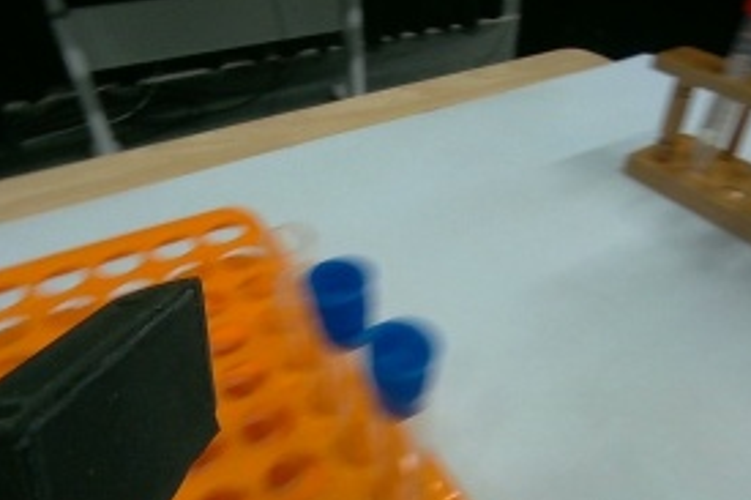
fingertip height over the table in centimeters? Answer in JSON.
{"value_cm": 13.2}
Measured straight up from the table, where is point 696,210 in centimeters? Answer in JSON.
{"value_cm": 0.0}
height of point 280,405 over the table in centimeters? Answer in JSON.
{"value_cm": 4.8}
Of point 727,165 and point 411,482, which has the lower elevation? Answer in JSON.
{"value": "point 727,165"}
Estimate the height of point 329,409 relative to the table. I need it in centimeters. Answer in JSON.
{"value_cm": 4.6}
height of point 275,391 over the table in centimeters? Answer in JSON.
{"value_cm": 4.8}
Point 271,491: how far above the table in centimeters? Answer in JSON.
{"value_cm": 4.7}
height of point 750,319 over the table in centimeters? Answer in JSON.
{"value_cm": 0.0}
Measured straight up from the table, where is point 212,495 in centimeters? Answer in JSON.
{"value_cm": 4.7}
